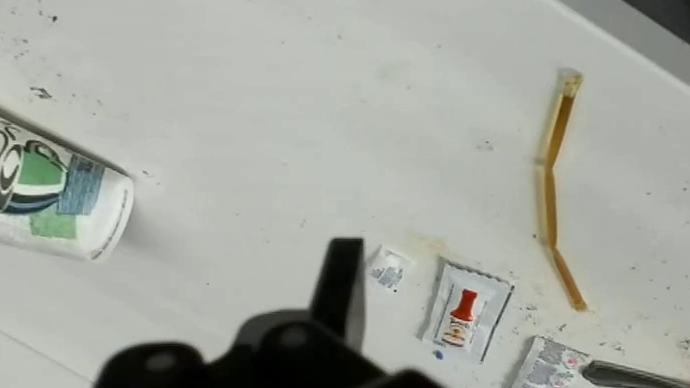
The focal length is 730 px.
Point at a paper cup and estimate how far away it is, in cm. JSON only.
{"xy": [13, 183], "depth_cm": 45.5}
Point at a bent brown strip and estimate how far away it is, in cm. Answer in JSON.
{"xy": [549, 202], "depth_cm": 38.6}
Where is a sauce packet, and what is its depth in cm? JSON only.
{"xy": [466, 315], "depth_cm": 46.2}
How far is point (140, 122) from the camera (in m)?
0.447
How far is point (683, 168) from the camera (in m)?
0.350
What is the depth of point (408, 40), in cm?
35.2
